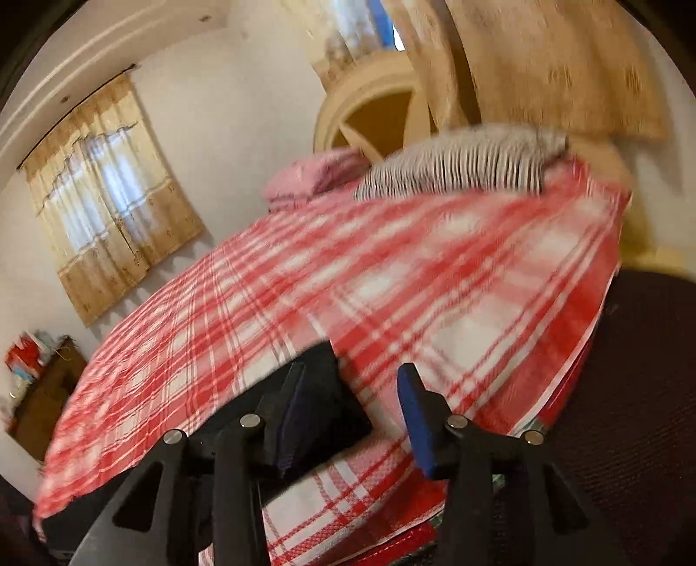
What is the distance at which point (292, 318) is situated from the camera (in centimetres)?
38.6

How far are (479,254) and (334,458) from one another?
0.245 m

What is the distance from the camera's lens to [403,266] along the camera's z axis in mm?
341

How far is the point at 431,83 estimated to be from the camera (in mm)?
650

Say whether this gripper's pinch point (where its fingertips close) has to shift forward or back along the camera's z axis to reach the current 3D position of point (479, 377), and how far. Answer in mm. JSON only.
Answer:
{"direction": "forward", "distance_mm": 26}

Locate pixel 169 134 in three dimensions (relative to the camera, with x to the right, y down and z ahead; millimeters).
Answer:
(-1576, -1439, 1595)

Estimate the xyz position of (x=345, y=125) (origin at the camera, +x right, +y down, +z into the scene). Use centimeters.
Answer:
(-2.7, -94.5, 123.2)

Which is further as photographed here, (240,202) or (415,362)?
(240,202)

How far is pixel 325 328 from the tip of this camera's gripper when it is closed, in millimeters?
176

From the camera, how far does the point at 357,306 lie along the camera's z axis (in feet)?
1.018

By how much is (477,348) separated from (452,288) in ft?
0.268

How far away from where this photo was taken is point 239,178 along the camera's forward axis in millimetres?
2067

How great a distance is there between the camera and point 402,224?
20.06 inches

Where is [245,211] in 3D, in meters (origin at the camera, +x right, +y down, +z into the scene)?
(-0.952, -0.798, 2.193)

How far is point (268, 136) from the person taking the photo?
2059 mm

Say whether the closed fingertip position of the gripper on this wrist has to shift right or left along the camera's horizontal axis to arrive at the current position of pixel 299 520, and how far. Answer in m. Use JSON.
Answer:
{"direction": "left", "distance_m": 0.033}

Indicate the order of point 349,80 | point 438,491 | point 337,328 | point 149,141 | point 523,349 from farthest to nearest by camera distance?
1. point 149,141
2. point 349,80
3. point 337,328
4. point 523,349
5. point 438,491

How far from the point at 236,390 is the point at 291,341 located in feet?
0.296

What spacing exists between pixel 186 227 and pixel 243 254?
4.937 ft

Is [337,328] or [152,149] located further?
[152,149]

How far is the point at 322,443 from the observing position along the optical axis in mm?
153

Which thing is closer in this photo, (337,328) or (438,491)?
(438,491)

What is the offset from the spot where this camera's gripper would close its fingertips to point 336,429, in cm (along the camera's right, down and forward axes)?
(-1.0, 4.6, 2.7)

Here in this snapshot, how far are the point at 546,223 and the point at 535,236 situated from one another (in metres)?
0.045

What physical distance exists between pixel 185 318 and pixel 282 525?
2.139ft

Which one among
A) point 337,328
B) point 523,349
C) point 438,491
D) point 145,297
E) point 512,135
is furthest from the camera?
point 145,297

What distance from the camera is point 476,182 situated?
50.6cm
